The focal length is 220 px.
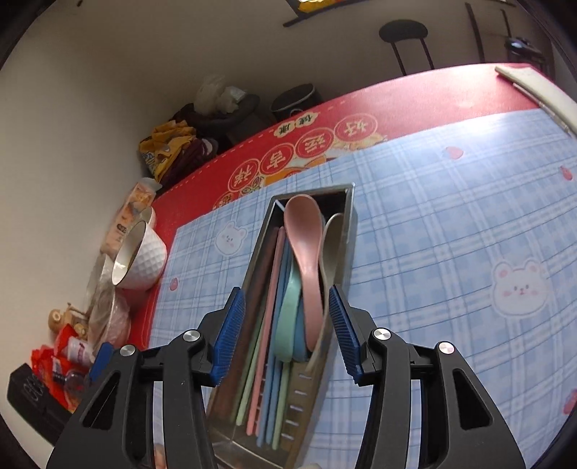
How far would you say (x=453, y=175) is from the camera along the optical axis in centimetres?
18.2

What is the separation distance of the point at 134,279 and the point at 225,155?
351 millimetres

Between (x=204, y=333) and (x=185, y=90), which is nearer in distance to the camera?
(x=204, y=333)

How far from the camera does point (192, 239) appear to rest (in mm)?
382

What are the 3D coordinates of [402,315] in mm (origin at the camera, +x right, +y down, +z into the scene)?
(95, 61, 155)

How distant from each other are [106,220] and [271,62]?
99.6 centimetres

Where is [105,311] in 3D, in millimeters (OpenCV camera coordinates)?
(-350, 140, 314)

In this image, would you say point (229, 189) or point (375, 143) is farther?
point (229, 189)

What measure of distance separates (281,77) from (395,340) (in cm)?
117.1

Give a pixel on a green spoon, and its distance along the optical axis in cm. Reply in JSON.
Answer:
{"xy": [288, 318], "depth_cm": 17.9}

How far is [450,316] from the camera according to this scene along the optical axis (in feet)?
0.429

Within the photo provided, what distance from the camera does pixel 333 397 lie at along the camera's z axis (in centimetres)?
14.7

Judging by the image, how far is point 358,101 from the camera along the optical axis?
342 mm

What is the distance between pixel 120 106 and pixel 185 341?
115.9cm

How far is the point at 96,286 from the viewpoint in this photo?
0.402m

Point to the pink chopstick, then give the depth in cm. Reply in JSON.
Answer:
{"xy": [268, 307], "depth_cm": 20.7}

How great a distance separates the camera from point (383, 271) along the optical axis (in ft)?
0.599

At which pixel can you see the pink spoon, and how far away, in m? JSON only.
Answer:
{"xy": [307, 245], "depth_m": 0.207}

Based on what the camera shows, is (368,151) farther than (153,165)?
No

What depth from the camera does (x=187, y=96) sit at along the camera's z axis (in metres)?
0.945

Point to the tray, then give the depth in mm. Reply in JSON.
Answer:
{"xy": [346, 205], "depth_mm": 189}
